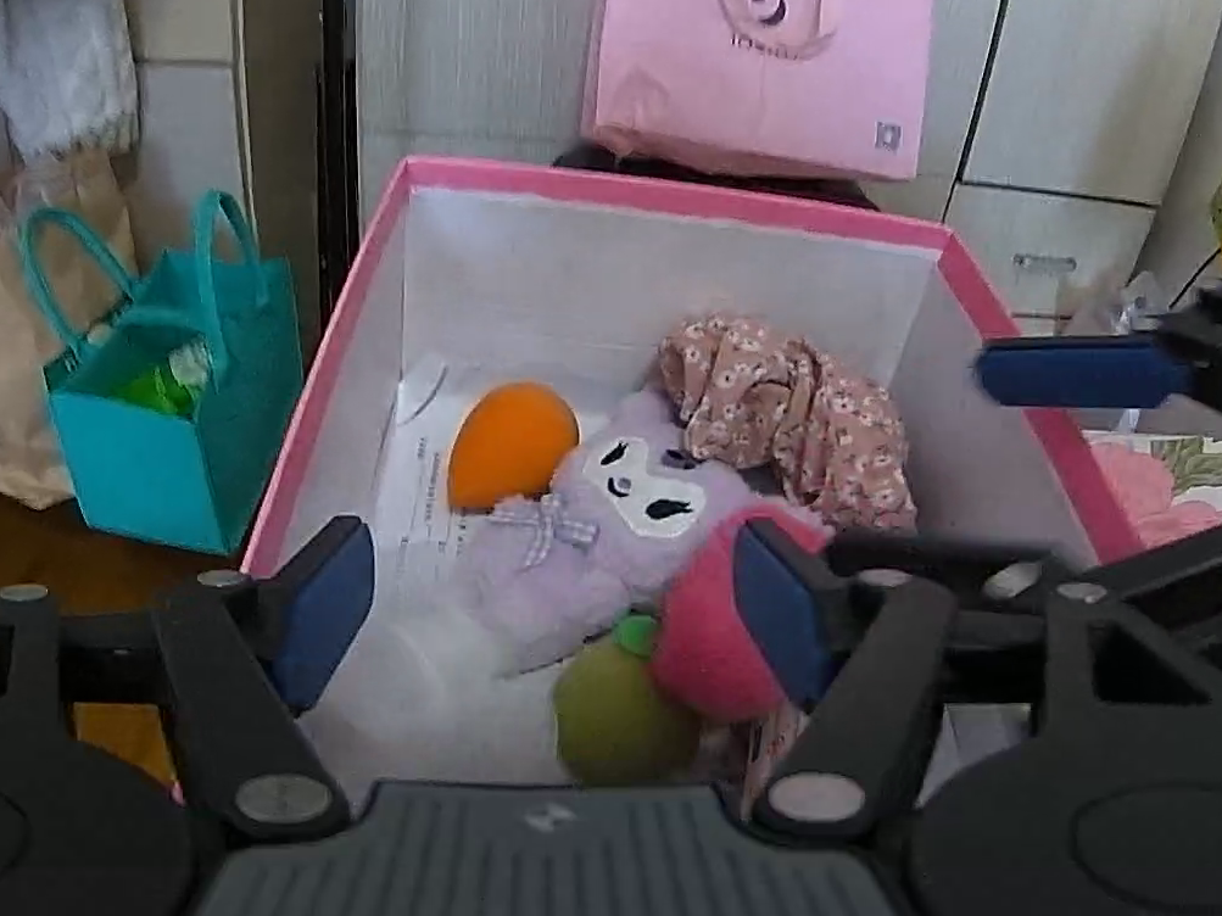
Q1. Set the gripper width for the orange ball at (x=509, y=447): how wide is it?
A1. ~38 mm.

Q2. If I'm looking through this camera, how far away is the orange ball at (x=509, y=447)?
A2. ~309 mm.

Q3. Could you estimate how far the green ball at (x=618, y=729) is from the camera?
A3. ~217 mm.

